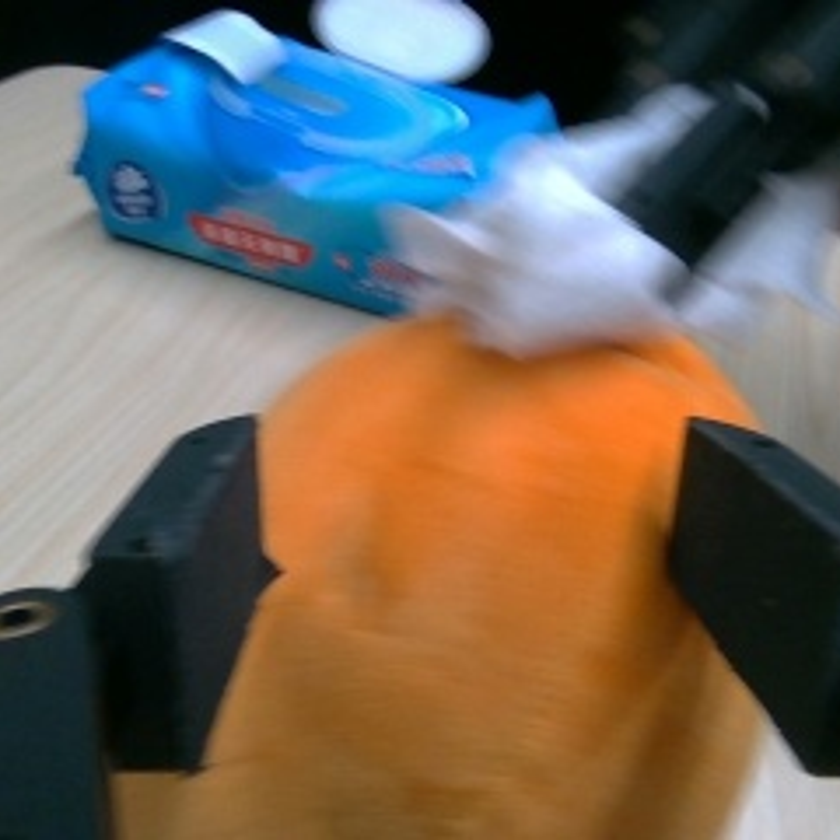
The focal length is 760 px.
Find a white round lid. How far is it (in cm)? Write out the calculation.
Position in the image: (421, 40)
Edges: (323, 42), (488, 42)
Size in the image = 488 - 323 = 165 px
Actual size ≈ 8.6 cm
Distance from the camera = focal length * actual size / size in the image = 760 * 8.6 / 165 = 39.6 cm
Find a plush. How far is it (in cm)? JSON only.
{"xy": [488, 691], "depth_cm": 10.0}
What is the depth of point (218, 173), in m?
0.309
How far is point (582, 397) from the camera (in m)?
0.130
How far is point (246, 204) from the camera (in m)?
0.310
